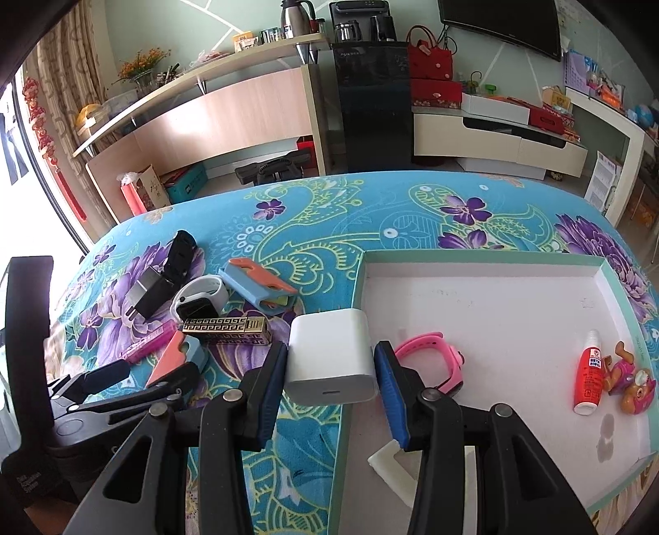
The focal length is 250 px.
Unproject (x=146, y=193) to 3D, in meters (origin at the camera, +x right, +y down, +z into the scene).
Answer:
(-0.987, -0.488, 1.048)

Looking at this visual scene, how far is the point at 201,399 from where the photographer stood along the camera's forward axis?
169 millimetres

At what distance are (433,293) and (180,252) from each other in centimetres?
28.1

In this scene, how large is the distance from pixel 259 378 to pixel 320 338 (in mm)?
38

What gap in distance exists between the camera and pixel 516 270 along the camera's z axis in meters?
0.19

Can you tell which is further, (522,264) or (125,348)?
(125,348)

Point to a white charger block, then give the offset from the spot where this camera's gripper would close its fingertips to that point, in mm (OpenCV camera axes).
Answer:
[330,358], offset (0, -4, -25)

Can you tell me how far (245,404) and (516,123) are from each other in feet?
5.31

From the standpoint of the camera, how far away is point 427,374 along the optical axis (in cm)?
15.8

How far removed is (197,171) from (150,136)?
43.7 centimetres

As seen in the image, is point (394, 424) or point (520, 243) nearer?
point (394, 424)

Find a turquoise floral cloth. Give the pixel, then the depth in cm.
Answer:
[330,214], 28.8 cm

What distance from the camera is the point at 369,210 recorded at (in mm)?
283

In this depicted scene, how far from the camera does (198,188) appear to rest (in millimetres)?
1451

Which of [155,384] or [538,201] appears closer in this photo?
[155,384]

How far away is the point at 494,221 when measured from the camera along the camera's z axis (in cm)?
24.6

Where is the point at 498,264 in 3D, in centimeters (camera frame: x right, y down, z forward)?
(15.4, -1.7, 19.1)

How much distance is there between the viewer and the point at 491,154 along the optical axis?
40.11 inches

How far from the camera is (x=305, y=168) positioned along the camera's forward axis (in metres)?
1.26
